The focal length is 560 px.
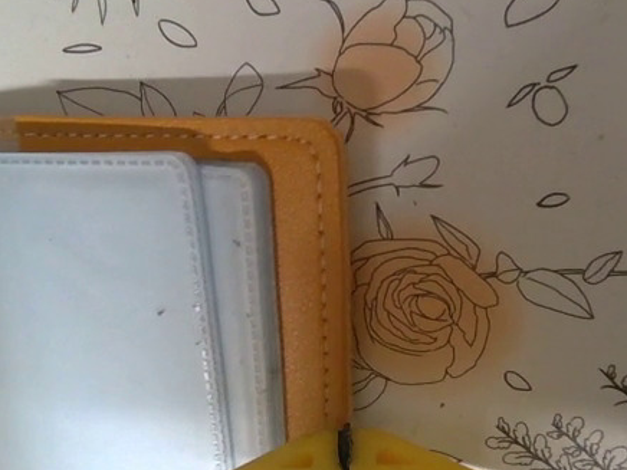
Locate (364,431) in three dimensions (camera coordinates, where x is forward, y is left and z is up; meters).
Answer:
(0.088, -0.008, -0.031)

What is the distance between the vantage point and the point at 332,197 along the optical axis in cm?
8.7

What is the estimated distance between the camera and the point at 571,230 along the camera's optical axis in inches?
3.17

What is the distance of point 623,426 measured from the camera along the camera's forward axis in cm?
8.5

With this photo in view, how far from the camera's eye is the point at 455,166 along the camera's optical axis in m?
0.084

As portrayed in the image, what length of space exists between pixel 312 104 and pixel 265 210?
0.060 feet

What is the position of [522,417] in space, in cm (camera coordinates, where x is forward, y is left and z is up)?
(9.0, -3.4, -3.0)

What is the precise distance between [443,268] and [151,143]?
0.170 feet

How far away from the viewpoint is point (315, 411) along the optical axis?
0.097 metres

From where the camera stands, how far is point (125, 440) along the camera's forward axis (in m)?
0.106

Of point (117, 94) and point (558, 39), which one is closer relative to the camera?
point (558, 39)

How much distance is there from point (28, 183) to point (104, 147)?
14 mm

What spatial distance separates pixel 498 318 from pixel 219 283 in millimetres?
45

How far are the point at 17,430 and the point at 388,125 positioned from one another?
9.6 cm

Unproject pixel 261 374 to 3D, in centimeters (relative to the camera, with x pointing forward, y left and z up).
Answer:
(9.4, 0.9, -2.3)

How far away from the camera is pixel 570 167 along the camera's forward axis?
0.079 m

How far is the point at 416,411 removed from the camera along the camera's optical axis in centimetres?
9.6

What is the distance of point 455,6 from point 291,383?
2.55 inches

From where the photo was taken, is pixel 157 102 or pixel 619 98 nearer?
pixel 619 98

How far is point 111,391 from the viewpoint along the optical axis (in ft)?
0.339

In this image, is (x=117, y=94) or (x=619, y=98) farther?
(x=117, y=94)
